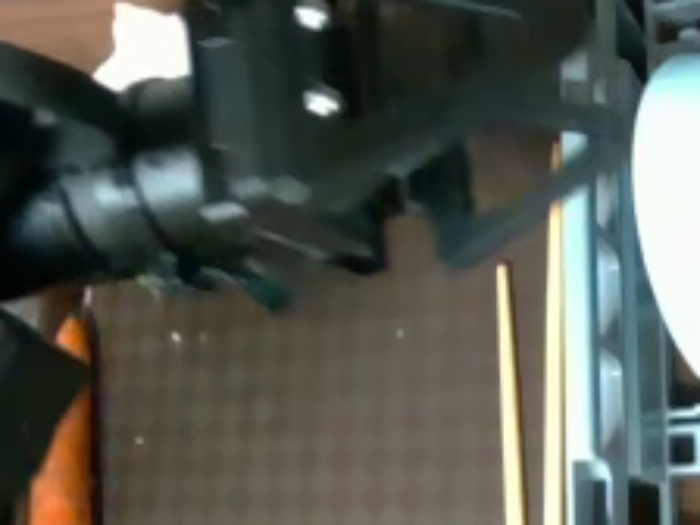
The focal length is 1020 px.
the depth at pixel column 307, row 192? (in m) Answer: 0.238
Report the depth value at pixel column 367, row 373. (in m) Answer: 0.469
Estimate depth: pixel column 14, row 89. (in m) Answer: 0.285
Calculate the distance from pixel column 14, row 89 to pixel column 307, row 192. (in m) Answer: 0.094
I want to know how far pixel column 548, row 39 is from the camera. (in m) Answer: 0.238
